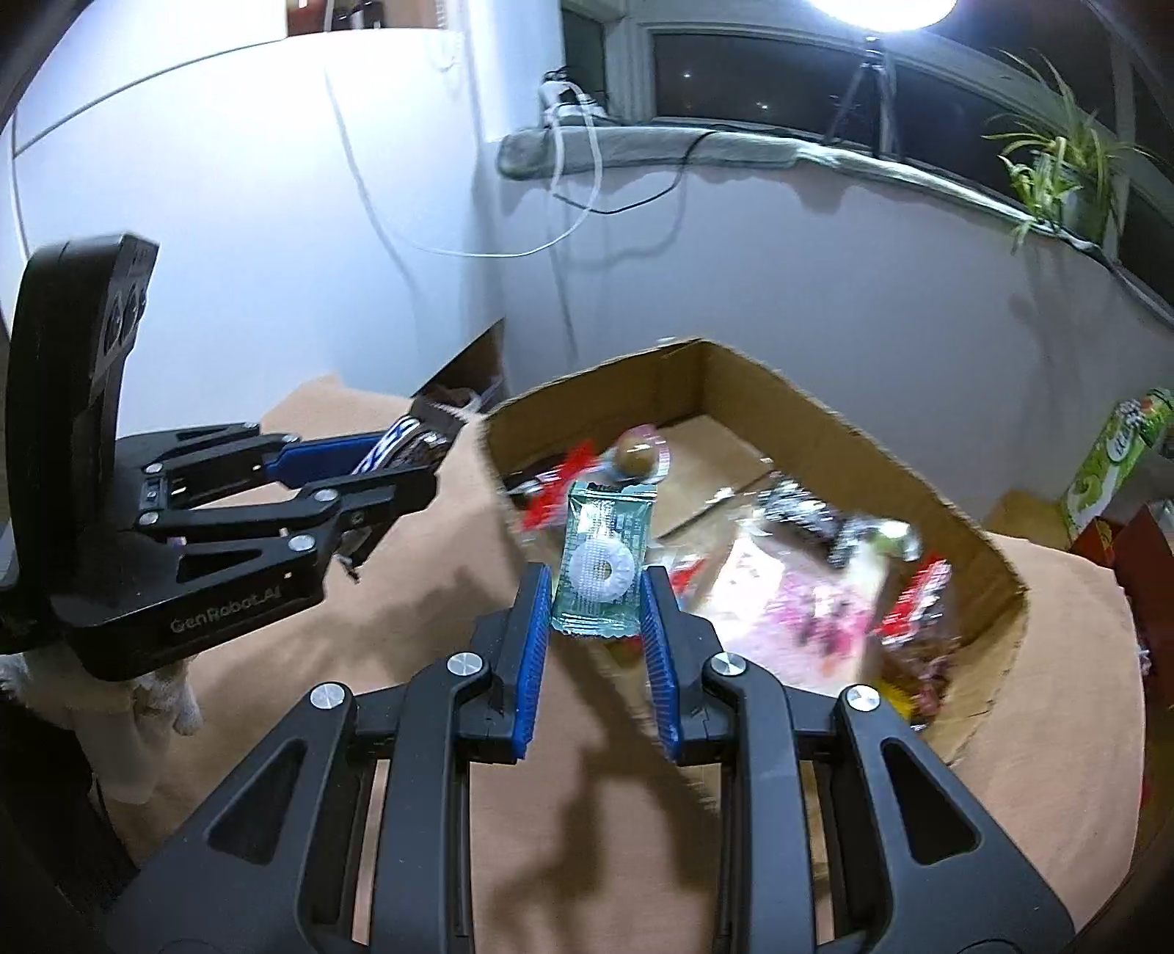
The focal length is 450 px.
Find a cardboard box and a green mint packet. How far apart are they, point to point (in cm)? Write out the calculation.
Cardboard box: at (731, 422), depth ~ 29.6 cm
Green mint packet: at (596, 591), depth ~ 12.0 cm
Difference across the image ~ 11.3 cm
Depth difference = 29.6 - 12.0 = 17.6 cm
Straight-line distance = sqrt(difference across the image**2 + depth difference**2) = sqrt(11.3**2 + 17.6**2) = 20.9 cm
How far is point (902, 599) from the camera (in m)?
0.143
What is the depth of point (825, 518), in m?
0.189
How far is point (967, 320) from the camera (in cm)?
43.4
